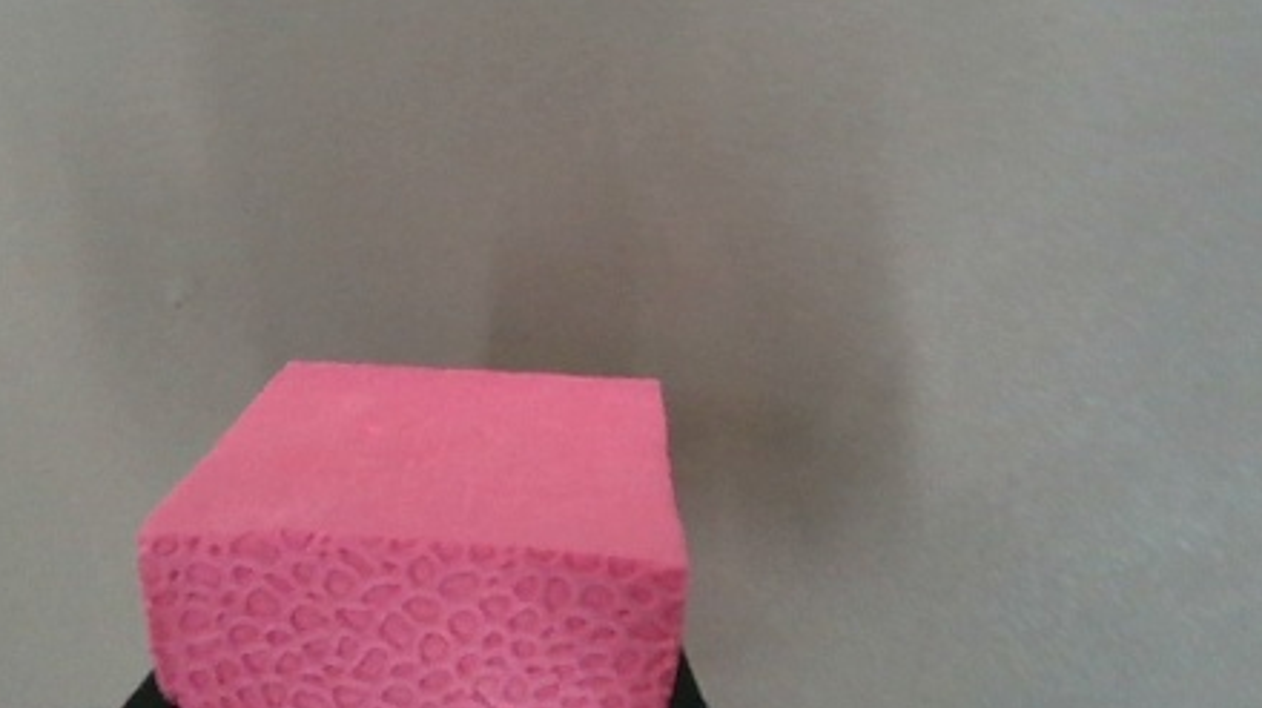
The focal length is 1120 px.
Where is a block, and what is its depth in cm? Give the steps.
Location: (414, 580)
Endpoints: (156, 659), (675, 659)
Size in the image = 675 - 156 = 519 px
Actual size ≈ 5.7 cm
Distance = focal length × actual size / size in the image = 1120 × 5.7 / 519 = 12.3 cm
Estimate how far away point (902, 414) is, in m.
0.173
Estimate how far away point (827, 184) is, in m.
0.173
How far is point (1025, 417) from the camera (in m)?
0.168
